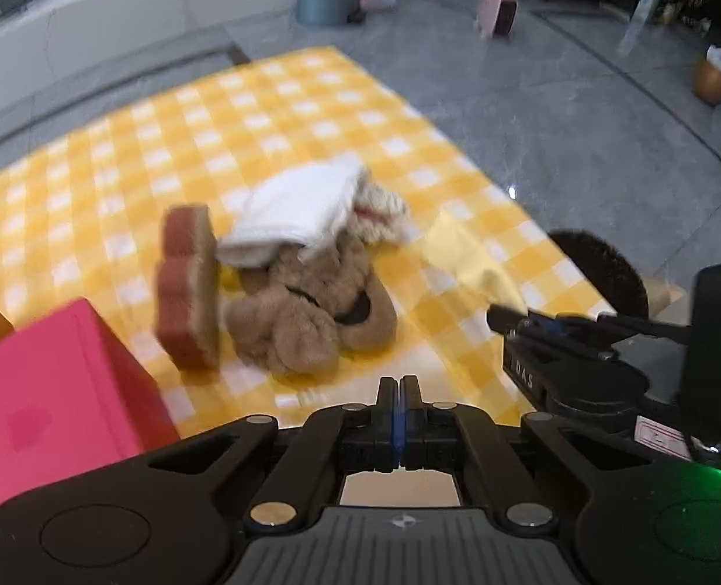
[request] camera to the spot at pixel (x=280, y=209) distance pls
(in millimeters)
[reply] 311 millimeters
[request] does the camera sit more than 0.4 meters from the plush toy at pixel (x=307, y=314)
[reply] no
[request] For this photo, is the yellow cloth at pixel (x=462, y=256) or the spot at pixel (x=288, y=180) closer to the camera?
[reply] the yellow cloth at pixel (x=462, y=256)
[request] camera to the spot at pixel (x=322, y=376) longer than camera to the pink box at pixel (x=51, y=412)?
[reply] yes
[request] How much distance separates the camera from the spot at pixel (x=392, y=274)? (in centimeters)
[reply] 36.9 centimeters
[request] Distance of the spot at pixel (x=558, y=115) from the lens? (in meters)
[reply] 1.263 meters
